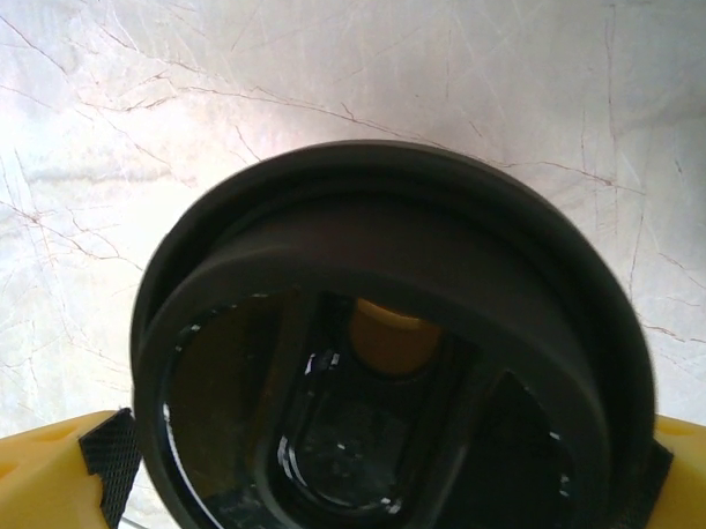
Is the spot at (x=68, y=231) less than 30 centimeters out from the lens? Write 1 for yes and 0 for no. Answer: 1
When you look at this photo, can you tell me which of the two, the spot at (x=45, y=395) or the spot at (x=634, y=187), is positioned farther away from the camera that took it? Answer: the spot at (x=45, y=395)
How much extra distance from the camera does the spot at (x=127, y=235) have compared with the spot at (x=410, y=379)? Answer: ~12.8 centimeters
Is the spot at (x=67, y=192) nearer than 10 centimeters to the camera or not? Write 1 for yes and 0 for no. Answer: 0
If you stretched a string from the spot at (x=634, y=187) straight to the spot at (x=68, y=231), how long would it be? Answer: ~23.1 centimeters
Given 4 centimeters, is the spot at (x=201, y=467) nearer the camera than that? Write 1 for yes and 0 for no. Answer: 0
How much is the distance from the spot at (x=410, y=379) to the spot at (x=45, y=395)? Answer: ~24.2 centimeters
